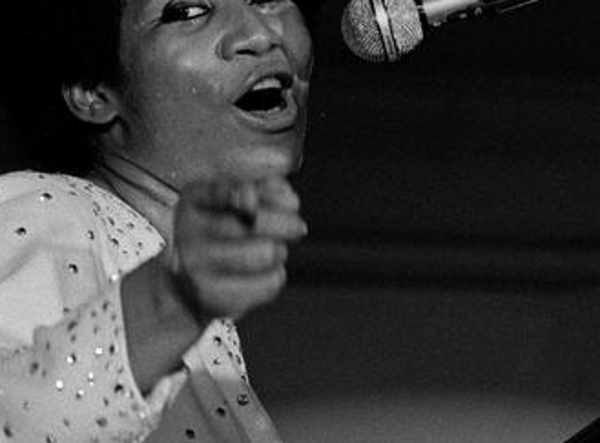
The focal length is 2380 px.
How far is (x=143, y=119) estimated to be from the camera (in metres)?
2.27

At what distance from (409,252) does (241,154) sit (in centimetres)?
577

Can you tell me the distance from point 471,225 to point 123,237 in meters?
6.07

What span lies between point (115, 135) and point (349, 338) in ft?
18.7

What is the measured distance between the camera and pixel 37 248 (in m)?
1.94

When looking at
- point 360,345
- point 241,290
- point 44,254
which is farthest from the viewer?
point 360,345

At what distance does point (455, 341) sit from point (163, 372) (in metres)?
6.33

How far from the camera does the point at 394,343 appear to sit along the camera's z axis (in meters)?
7.99

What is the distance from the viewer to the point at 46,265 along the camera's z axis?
1.92 meters

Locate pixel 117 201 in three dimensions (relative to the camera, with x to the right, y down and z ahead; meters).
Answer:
(-0.17, -0.02, 2.18)

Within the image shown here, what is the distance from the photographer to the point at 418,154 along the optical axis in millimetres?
8185

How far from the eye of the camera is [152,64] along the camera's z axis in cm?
225

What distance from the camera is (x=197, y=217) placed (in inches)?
64.7

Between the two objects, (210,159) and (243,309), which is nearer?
(243,309)

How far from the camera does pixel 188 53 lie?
7.34ft

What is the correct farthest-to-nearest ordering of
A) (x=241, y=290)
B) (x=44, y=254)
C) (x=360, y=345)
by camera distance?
(x=360, y=345) → (x=44, y=254) → (x=241, y=290)

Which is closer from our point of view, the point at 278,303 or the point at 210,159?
the point at 210,159

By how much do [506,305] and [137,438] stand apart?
20.8ft

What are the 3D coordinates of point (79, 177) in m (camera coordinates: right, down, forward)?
(-0.21, -0.04, 2.30)

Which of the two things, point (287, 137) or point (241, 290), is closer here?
point (241, 290)

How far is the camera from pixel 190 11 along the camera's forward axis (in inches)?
89.0

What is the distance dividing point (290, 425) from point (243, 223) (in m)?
6.28

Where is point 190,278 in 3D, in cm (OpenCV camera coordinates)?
(-8, 4, 166)
